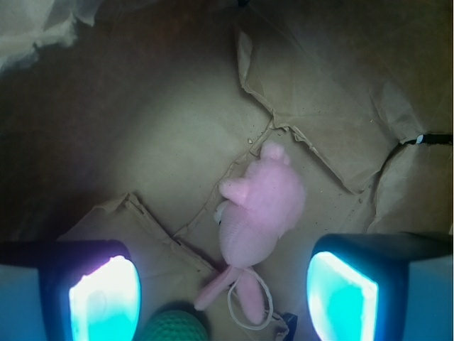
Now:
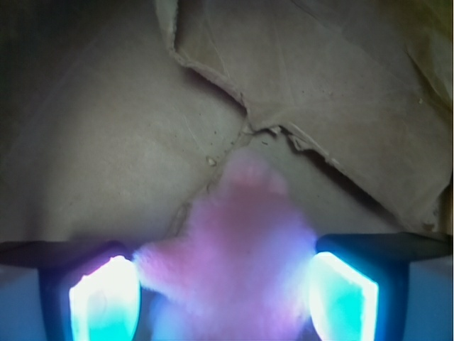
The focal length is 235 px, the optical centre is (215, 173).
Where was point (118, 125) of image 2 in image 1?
[203, 115]
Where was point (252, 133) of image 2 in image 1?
[273, 129]
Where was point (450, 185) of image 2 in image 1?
[380, 171]
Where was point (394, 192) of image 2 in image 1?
[343, 169]
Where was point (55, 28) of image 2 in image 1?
[175, 56]
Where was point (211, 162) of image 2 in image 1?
[250, 141]
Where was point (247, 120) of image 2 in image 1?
[273, 122]
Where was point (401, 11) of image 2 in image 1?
[368, 68]
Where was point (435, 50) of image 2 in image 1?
[384, 93]
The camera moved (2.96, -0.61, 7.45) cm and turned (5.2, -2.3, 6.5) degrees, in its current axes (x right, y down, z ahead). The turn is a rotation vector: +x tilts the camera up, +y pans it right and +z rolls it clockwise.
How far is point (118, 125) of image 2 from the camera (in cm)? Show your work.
In image 1: (203, 115)
Lens distortion: small
Without the rotation = (203, 115) rotated by (-5.2, 2.3, -6.5) degrees = (207, 138)
Shift in x = 207 - 118 = 89 px
Pixels from centre = 207 - 215 = -8 px
Depth = (focal length * move right - pixels from centre * move ahead) / shift = (235 * 2.96 - (-8) * 7.45) / 89 = (695.6 - (-59.6)) / 89 = 755.2 / 89 = 8.5 cm
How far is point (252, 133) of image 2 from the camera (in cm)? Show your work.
In image 1: (273, 129)
Lens distortion: small
Without the rotation = (273, 129) rotated by (-5.2, 2.3, -6.5) degrees = (278, 144)
Shift in x = 278 - 252 = 26 px
Pixels from centre = 278 - 215 = 63 px
Depth = (focal length * move right - pixels from centre * move ahead) / shift = (235 * 2.96 - 63 * 7.45) / 26 = (695.6 - 469.35) / 26 = 226.25 / 26 = 8.7 cm
